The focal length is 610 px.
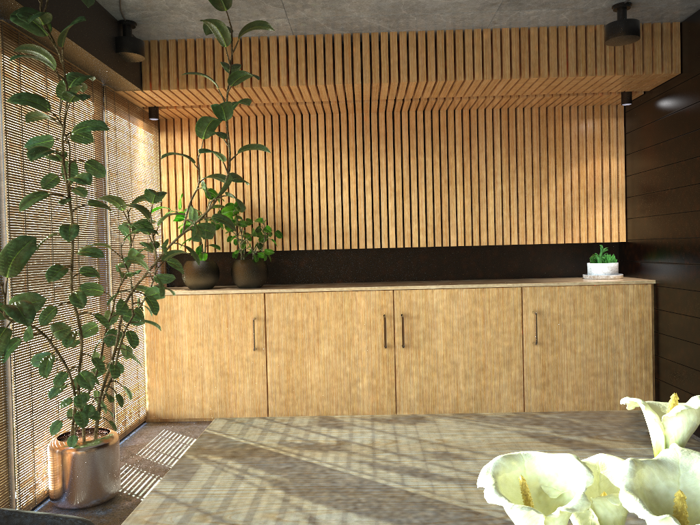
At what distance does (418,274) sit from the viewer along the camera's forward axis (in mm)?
6586

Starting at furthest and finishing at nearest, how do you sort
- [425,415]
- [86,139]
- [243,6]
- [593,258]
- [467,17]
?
[593,258] → [467,17] → [243,6] → [86,139] → [425,415]

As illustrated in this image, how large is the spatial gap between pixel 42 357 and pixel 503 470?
3768 mm

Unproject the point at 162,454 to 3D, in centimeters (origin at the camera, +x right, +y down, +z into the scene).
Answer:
(-153, 157, 495)

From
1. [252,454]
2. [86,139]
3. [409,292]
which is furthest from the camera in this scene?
[409,292]

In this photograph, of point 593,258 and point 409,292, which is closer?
point 409,292

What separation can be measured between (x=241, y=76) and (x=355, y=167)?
299cm

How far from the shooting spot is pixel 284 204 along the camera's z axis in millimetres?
6406

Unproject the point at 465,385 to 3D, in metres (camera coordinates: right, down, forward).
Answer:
(1.10, 1.17, 5.80)

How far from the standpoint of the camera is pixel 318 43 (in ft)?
17.2

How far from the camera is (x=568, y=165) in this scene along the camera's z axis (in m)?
6.32

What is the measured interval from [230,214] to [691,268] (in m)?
4.22

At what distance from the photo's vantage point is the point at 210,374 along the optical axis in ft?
19.2

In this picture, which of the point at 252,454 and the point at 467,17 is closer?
the point at 252,454

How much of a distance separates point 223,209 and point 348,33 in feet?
6.94

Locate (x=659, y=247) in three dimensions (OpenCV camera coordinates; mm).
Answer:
(2872, -136, 5628)

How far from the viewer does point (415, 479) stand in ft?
6.06

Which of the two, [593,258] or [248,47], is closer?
[248,47]

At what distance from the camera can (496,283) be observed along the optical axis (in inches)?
230

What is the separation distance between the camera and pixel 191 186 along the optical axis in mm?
6425

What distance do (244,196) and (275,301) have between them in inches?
55.9

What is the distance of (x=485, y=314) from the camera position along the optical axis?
5774 millimetres

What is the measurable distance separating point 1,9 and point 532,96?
4.46 m
